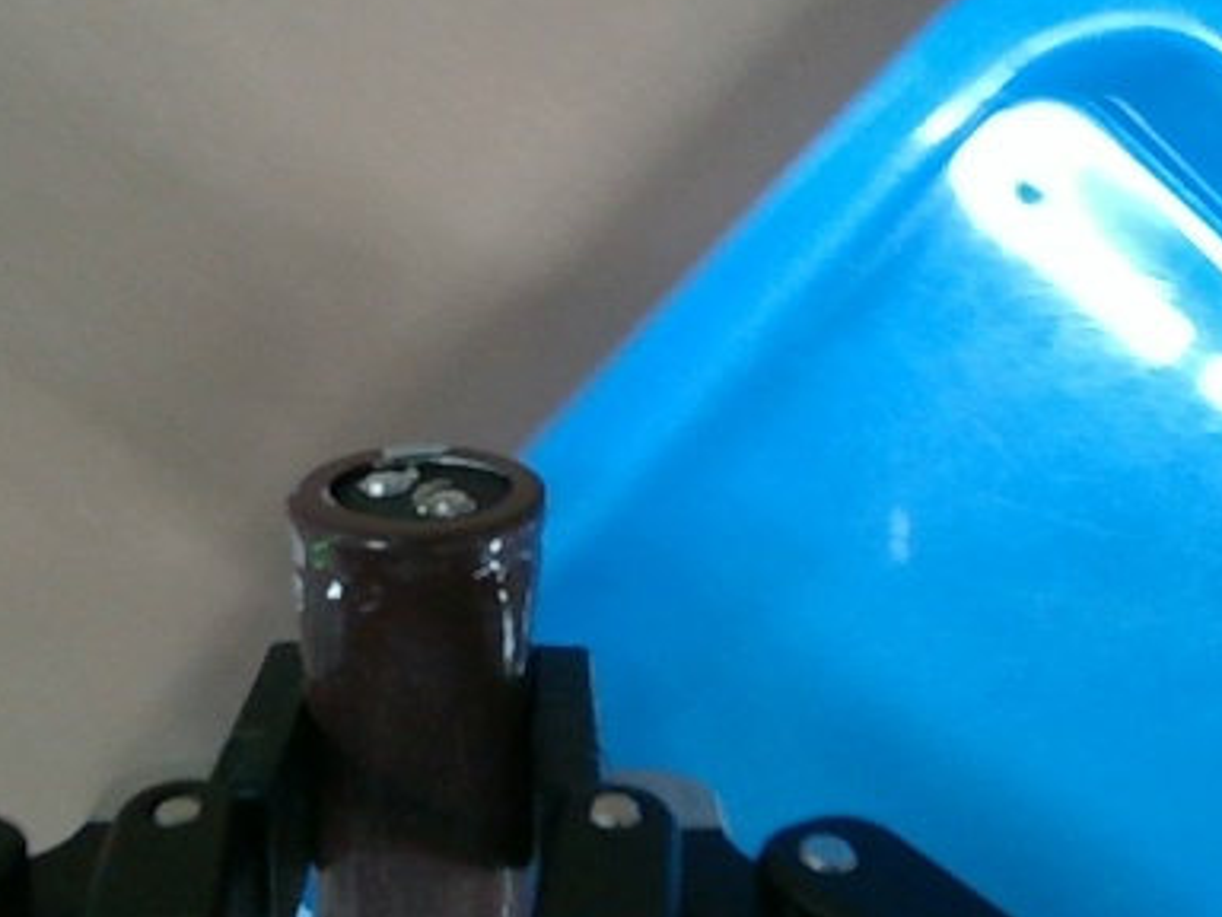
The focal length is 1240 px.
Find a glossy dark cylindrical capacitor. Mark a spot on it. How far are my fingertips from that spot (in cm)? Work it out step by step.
Where the fingertips would meet: pixel (425, 760), depth ≈ 16.4 cm
Glossy dark cylindrical capacitor: pixel (418, 536), depth ≈ 13.0 cm
Ahead = object depth - fingertip depth = 13.0 - 16.4 = -3.4 cm
Right of the fingertips ≈ 0.1 cm
Down from the fingertips ≈ -3.7 cm
Distance = √(ahead² + right² + down²) = √((-3.4)² + 0.1² + (-3.7)²) = 5.0 cm
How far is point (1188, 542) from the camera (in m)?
0.22
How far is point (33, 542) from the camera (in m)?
0.23
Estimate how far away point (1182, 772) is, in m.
0.23
